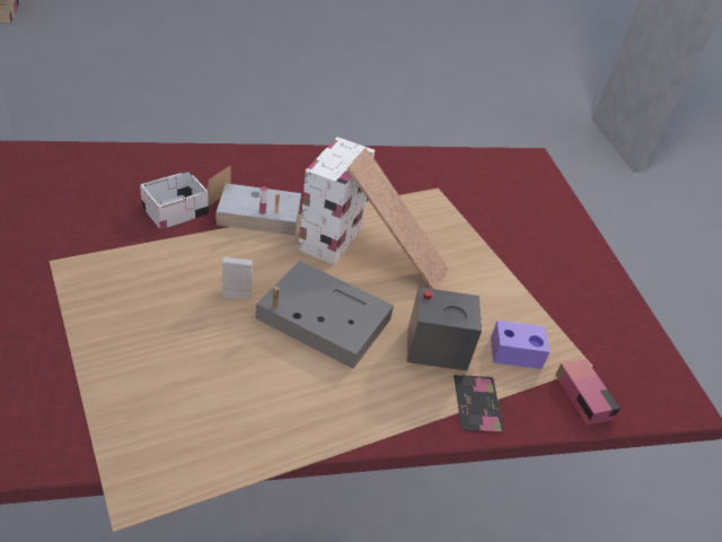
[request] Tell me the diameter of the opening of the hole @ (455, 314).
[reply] 3 cm
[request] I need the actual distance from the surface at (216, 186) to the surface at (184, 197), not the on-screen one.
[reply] 6 cm
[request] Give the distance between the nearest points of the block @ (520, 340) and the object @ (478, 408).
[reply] 3 cm
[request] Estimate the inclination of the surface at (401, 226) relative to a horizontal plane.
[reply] 44 deg
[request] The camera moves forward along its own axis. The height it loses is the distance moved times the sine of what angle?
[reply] 42 deg
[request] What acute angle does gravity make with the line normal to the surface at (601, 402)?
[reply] 0 deg
